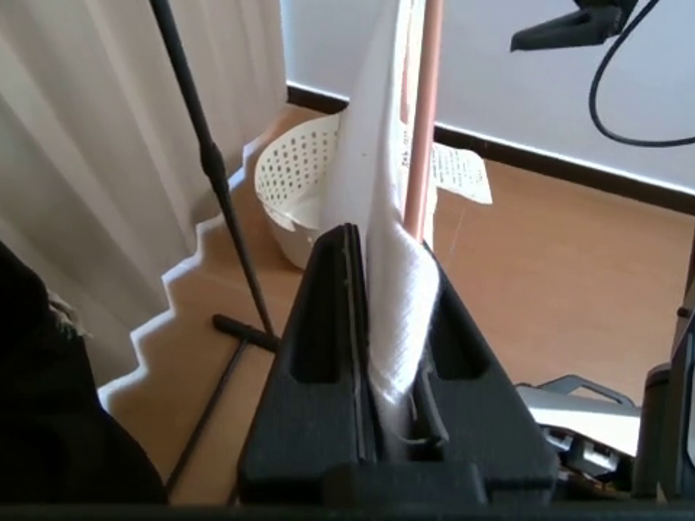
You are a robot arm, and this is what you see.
[INFO] the surface at x=642, y=259 depth estimate (cm): 143
[INFO] sensor-to-surface at x=209, y=311 distance (cm): 144
[INFO] the surface at x=325, y=139 observed depth (cm): 145
[INFO] the surface at x=241, y=178 z distance from camera (cm): 166
[INFO] the surface at x=519, y=316 z distance from camera (cm): 135
[INFO] depth reading for the surface at x=611, y=304 (cm): 135
[INFO] lens-to-surface at x=151, y=366 distance (cm): 135
